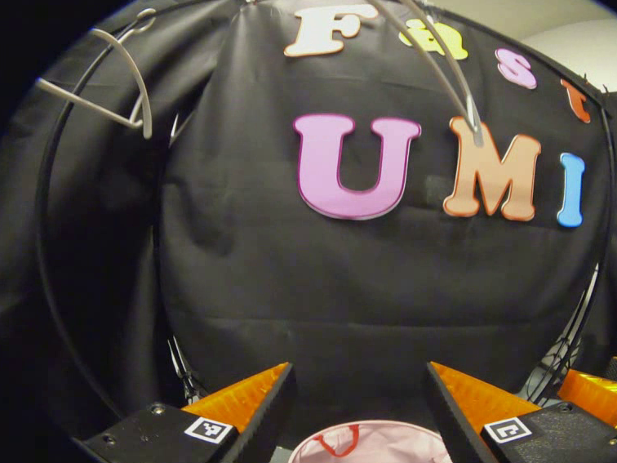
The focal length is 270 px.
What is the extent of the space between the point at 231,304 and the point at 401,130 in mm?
640

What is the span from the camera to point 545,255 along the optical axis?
53.8cm

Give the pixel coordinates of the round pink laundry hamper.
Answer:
(403, 453)

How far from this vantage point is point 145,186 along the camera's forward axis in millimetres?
533

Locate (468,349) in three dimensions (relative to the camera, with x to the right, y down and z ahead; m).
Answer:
(0.441, 0.379, 0.564)

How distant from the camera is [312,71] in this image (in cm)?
56.1

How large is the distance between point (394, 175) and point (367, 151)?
91 millimetres

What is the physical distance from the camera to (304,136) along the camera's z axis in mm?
586

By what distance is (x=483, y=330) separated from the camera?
0.563 meters

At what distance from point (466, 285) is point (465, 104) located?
1.869 ft

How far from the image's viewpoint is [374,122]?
567 millimetres

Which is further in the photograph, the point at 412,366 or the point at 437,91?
the point at 412,366

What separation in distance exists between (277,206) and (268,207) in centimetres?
2.3

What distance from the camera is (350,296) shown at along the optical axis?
60.8cm

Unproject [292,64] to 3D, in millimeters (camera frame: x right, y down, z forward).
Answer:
(-70, -504, 561)

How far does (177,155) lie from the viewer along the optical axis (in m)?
0.585
